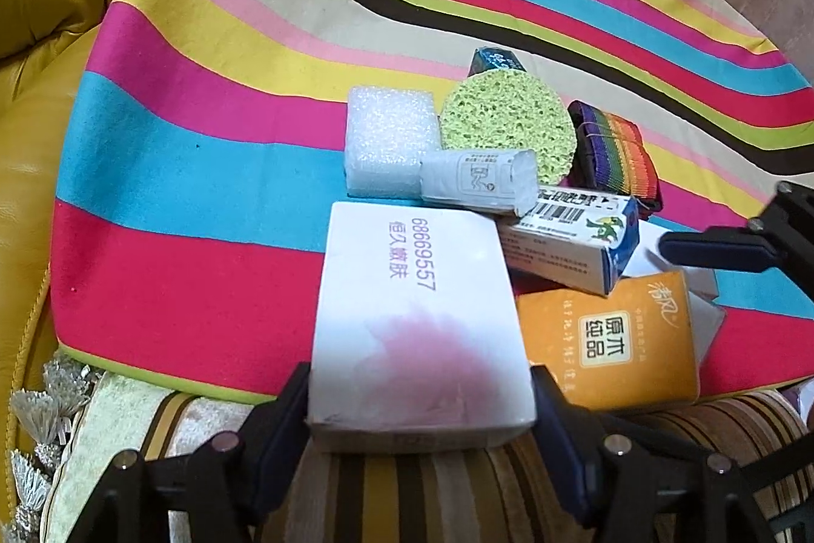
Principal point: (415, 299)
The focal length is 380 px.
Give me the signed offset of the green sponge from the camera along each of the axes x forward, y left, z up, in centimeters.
(18.8, -4.3, 9.2)

